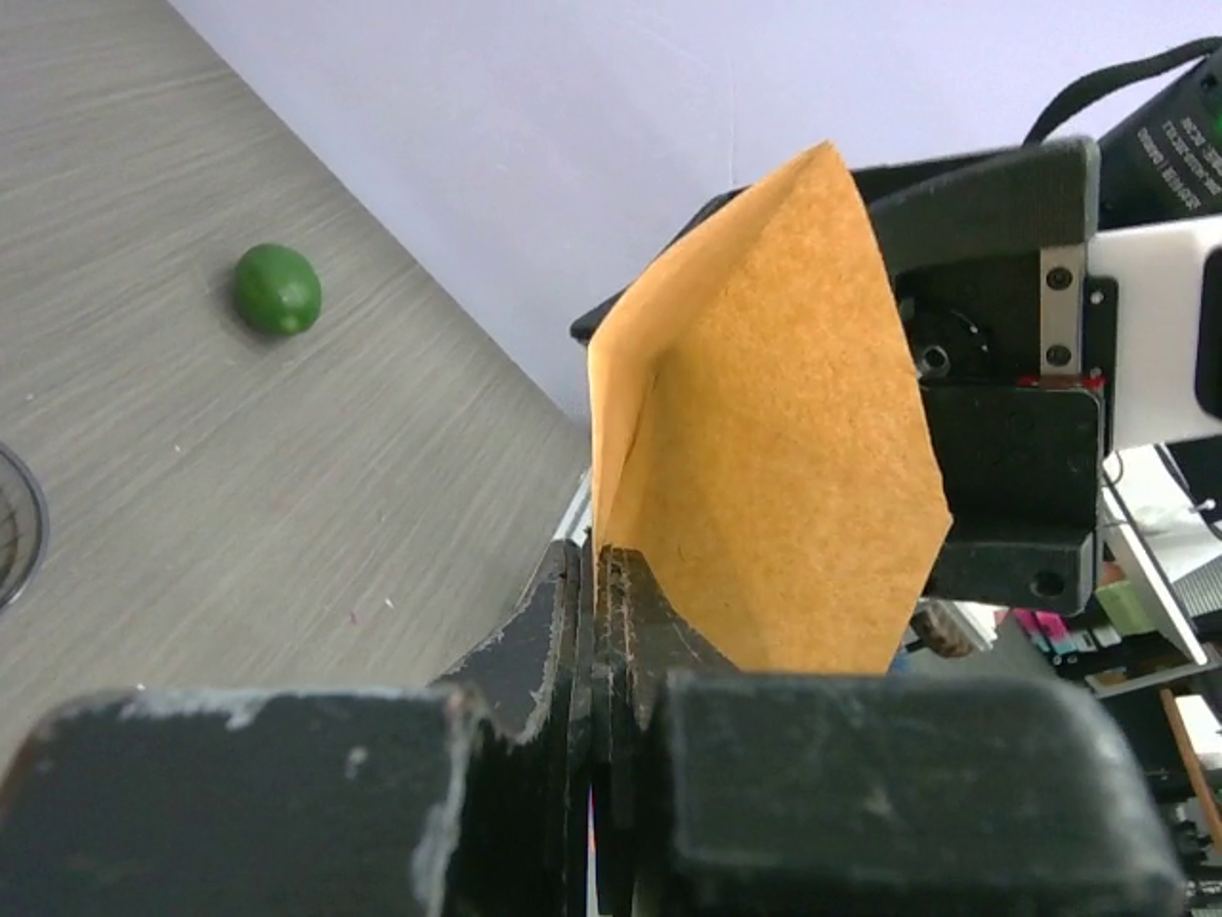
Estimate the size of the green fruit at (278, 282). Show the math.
Actual size ~ 7.5 cm
Opposite edges: (278, 245), (278, 335)
Size in the image = 335 - 245 = 90 px
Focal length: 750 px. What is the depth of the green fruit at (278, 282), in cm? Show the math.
Distance from the camera = focal length * actual size / size in the image = 750 * 7.5 / 90 = 62.5 cm
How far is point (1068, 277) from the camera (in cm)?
18.2
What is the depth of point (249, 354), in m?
0.618
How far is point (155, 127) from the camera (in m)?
0.657
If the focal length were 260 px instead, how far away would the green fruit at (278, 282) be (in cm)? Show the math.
Distance from the camera = focal length * actual size / size in the image = 260 * 7.5 / 90 = 21.7 cm
